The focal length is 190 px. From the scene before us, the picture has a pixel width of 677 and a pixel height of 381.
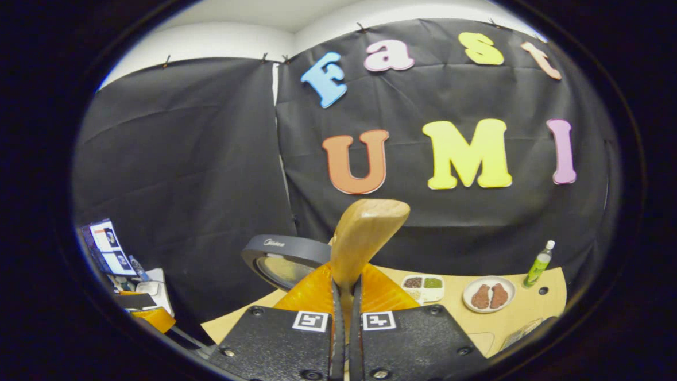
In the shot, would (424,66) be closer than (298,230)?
Yes

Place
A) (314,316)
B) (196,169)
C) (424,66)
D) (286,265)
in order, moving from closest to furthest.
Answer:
(314,316) < (286,265) < (424,66) < (196,169)

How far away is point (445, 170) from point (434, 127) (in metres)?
0.206

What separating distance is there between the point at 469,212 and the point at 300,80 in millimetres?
1173

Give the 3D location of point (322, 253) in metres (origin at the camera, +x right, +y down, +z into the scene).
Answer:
(-0.022, 0.098, 0.240)

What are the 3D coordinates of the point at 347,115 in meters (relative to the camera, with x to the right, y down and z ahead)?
(0.040, -0.401, 0.805)

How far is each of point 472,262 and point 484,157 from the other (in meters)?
0.525

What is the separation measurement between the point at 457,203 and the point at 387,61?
31.24 inches

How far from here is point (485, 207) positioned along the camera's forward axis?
565 mm

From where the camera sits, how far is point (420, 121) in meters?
0.664

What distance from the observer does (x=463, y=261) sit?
628 millimetres

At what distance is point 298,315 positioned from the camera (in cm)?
6.3

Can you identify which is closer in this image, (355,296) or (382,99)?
(355,296)

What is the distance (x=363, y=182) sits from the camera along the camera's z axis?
815mm

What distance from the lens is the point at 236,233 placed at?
0.856m

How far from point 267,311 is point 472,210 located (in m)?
0.788

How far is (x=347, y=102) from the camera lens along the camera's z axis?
791 mm

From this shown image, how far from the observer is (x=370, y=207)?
0.294 feet

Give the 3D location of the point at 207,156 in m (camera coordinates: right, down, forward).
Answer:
(-0.728, -0.211, 0.813)

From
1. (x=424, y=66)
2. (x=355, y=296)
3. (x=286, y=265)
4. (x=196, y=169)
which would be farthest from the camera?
(x=196, y=169)

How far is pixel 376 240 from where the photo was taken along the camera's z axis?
91 mm

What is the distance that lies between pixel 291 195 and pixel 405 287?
2.592 ft

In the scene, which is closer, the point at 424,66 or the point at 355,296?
the point at 355,296
